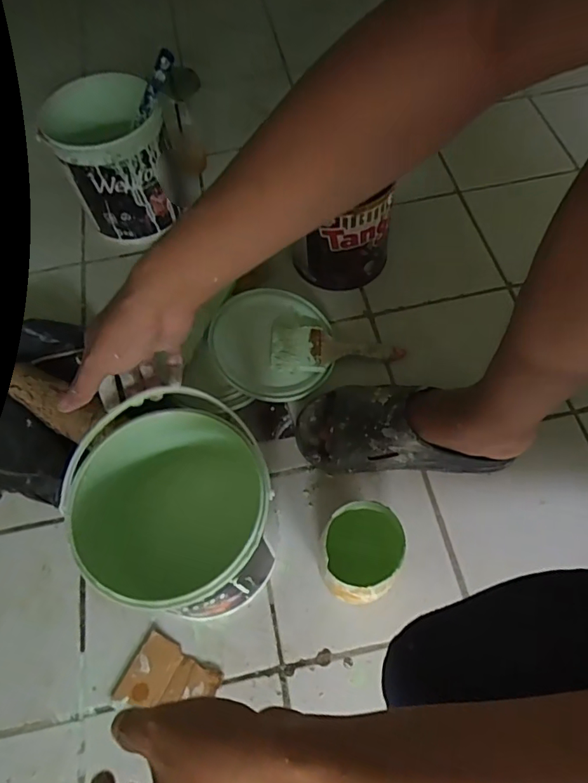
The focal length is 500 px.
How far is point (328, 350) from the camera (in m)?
0.685
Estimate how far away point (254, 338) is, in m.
0.692
